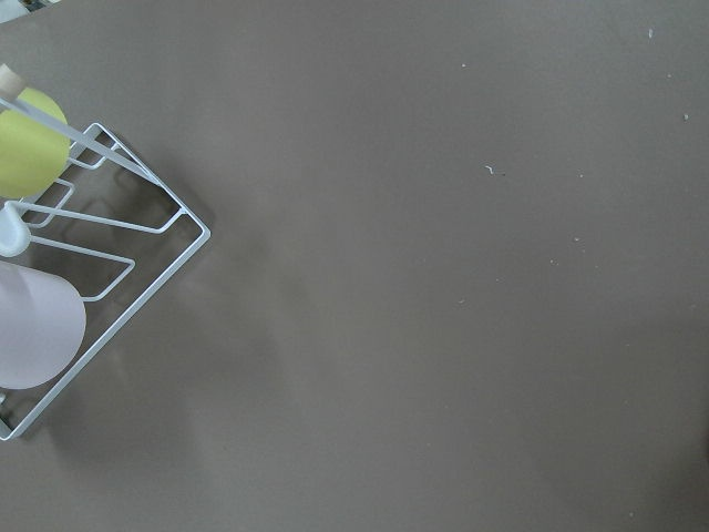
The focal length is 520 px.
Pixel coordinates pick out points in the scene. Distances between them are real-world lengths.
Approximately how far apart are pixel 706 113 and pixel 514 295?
0.666 feet

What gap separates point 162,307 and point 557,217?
31.6 cm

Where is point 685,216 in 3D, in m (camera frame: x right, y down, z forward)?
(0.248, -0.039, 0.387)

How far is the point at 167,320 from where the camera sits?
0.41 metres

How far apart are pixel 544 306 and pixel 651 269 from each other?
84mm

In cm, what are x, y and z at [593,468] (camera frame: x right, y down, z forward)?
(17.4, 14.6, 37.6)

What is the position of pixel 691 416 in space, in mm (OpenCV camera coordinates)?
(246, 107, 374)

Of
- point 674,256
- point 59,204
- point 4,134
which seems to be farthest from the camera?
point 59,204

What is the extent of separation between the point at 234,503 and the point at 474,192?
301 mm

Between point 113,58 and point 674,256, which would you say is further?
point 113,58

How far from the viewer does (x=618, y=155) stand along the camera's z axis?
0.39m

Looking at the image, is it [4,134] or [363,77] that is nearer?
[4,134]

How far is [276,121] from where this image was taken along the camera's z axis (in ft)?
1.36

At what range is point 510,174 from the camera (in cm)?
39.9

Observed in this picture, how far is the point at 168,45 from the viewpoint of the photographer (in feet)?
1.40

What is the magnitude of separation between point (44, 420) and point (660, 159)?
20.49 inches

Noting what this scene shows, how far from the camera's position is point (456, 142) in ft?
1.32

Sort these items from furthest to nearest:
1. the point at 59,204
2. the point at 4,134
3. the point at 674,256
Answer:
1. the point at 59,204
2. the point at 674,256
3. the point at 4,134

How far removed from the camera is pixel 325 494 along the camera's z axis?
0.39 meters

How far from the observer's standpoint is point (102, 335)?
399mm

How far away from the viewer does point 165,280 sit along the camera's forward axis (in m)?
0.41

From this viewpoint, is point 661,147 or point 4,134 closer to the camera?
point 4,134

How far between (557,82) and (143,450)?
0.43m
